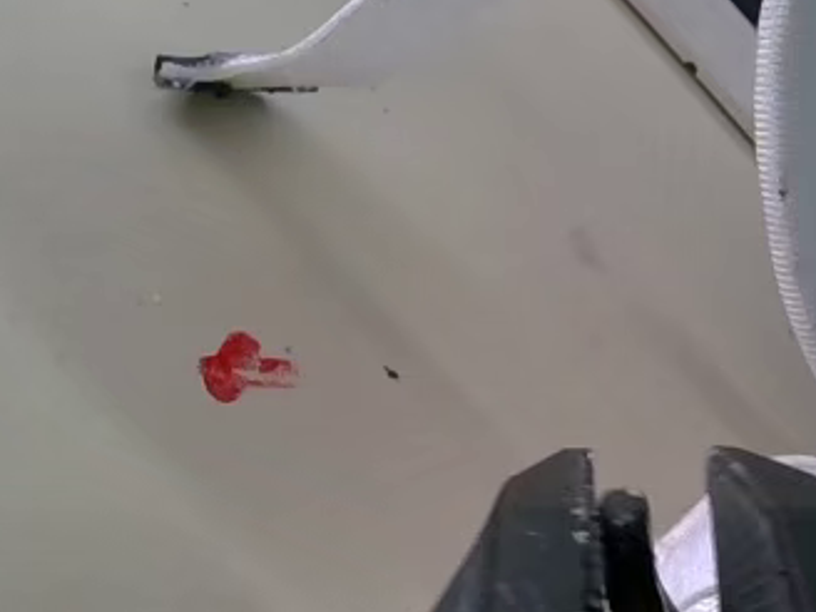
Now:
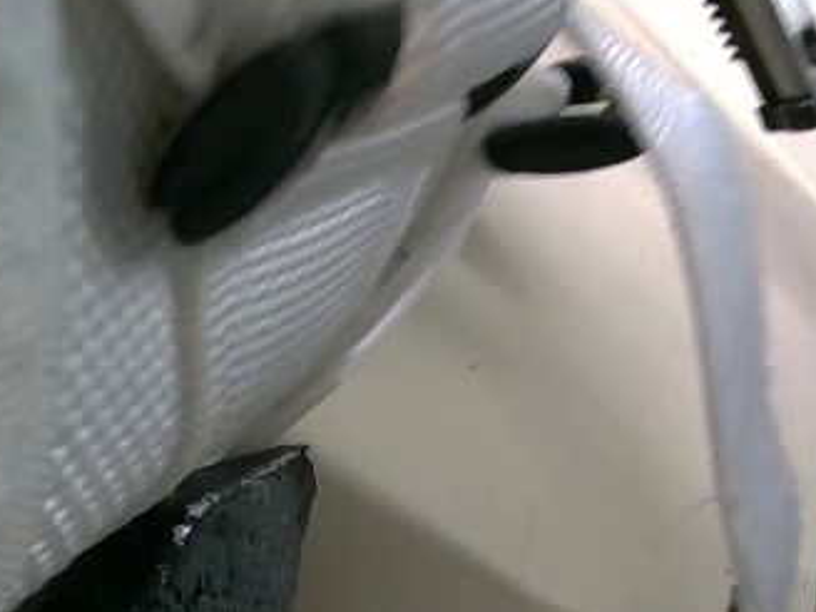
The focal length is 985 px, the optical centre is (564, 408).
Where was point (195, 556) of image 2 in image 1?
on the gripper
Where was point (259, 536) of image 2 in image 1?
on the gripper
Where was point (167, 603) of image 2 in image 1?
on the gripper
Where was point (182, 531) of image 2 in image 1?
on the gripper
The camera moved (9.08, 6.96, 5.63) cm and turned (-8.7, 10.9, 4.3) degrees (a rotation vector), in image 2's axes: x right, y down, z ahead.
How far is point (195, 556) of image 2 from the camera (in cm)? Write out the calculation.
Same point in image 1: it moves with the camera, so can't triangulate
Depth ≈ 7.1 cm
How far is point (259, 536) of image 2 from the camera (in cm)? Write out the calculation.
Same point in image 1: it moves with the camera, so can't triangulate
Depth ≈ 8.5 cm
